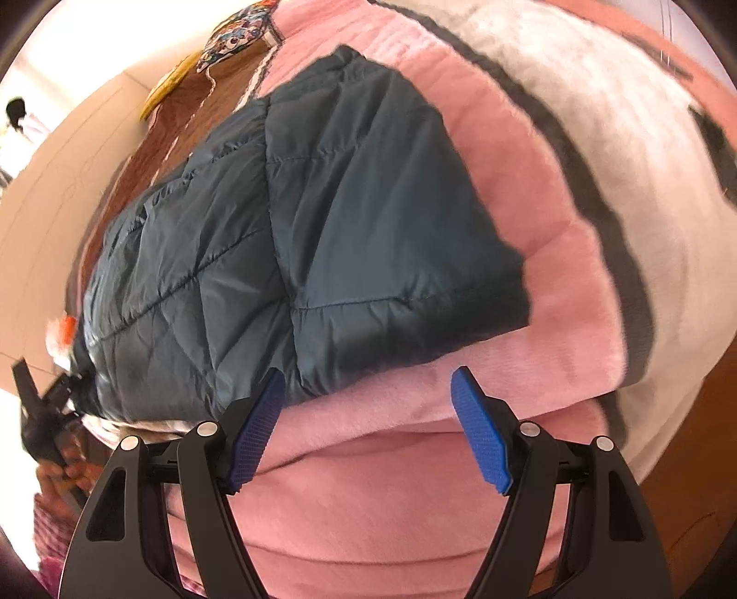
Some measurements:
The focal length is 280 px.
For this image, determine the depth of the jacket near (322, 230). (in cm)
16.9 centimetres
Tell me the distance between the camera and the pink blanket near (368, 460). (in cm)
15.7 centimetres
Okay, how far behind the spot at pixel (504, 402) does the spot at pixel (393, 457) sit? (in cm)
7.2 centimetres
